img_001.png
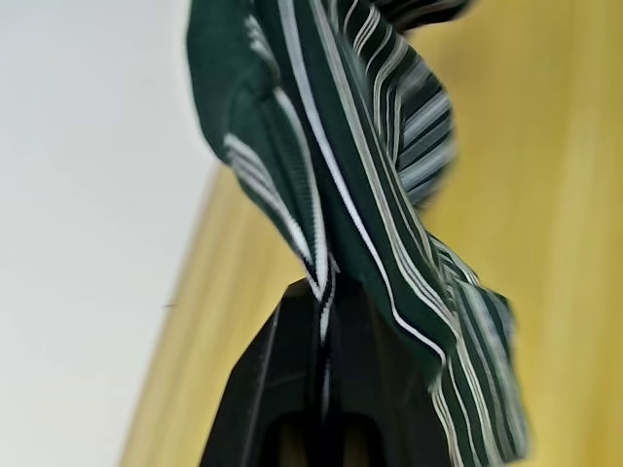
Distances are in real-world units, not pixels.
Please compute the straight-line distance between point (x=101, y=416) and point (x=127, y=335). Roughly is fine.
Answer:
149 mm.
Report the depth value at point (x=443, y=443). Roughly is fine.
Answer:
50 mm.
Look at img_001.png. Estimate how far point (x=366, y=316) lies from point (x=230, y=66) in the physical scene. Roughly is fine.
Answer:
74 mm.
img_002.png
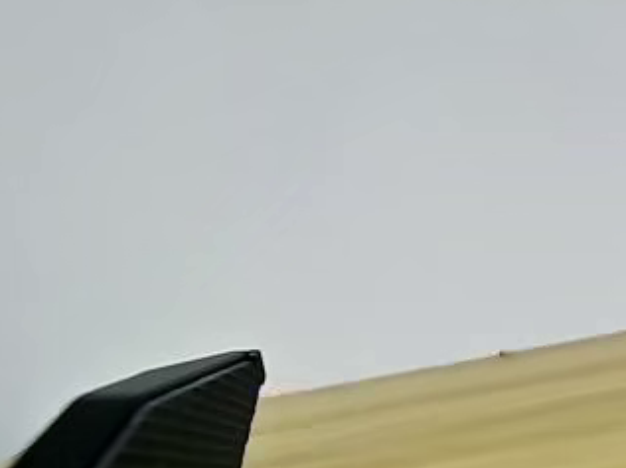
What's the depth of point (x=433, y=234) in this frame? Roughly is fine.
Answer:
780 mm.
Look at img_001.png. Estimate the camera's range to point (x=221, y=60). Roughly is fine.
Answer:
80 mm.
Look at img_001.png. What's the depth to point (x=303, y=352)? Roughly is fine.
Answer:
62 mm.
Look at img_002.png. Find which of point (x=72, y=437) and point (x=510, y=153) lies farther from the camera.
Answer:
Point (x=510, y=153).
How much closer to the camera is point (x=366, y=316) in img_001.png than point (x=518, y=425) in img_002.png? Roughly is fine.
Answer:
459 mm.
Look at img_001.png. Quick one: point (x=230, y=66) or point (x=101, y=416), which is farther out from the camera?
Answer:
Point (x=101, y=416).
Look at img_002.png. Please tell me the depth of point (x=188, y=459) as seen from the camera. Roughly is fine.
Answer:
80 mm.
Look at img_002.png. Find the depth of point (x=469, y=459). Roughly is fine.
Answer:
481 mm.
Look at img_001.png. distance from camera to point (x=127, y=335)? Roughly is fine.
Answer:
566 mm.
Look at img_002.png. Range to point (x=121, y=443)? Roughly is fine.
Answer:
67 mm.
